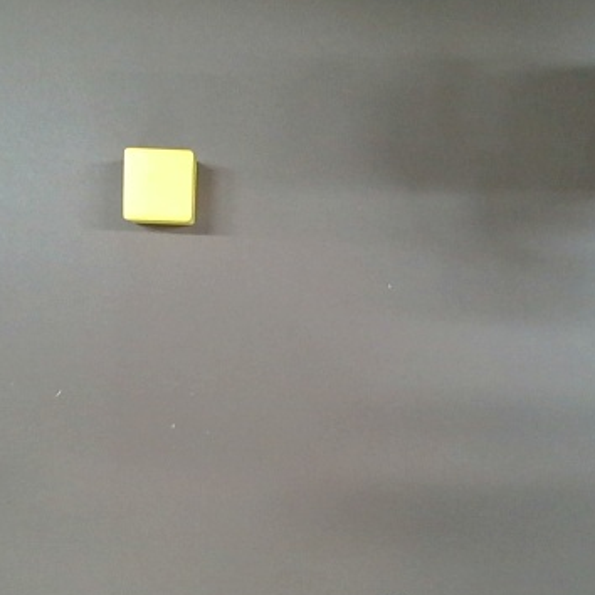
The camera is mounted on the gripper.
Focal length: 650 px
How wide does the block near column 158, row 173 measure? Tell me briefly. Close to 5.1 cm.
